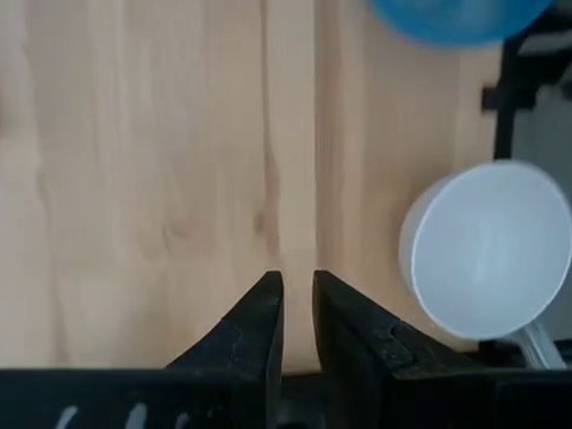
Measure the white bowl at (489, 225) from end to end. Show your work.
Real size ~ 15.7 cm
Endpoints: (416, 296), (564, 198)
Apparent size = sqrt((564 - 416)**2 + (296 - 198)**2) = 178 px
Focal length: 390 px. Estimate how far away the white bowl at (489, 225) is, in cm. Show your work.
Distance from the camera = focal length * real size / apparent size = 390 * 15.7 / 178 = 34.4 cm
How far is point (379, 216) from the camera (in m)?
0.380
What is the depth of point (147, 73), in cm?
32.1
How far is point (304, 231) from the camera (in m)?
0.368
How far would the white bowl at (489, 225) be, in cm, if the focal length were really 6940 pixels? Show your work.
Distance from the camera = focal length * real size / apparent size = 6940 * 15.7 / 178 = 612.1 cm
